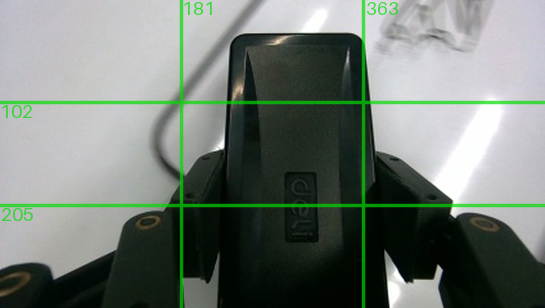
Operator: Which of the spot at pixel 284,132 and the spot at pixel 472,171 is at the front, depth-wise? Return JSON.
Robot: {"estimate": "spot at pixel 284,132"}
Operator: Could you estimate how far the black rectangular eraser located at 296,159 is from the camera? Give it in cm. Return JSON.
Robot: {"estimate_cm": 7.9}
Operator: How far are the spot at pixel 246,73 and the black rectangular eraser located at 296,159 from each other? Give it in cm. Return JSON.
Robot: {"estimate_cm": 3.2}
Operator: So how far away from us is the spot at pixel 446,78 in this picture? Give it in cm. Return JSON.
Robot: {"estimate_cm": 12.4}
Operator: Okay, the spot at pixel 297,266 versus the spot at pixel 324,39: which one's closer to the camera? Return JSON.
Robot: {"estimate": "spot at pixel 297,266"}
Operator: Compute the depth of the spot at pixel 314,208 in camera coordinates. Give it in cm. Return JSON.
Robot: {"estimate_cm": 7.5}
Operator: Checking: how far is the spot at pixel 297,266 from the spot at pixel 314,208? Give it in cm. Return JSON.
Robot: {"estimate_cm": 1.5}
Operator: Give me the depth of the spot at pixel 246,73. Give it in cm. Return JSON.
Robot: {"estimate_cm": 8.8}
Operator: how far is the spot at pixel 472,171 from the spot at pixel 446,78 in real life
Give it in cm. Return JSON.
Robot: {"estimate_cm": 4.2}
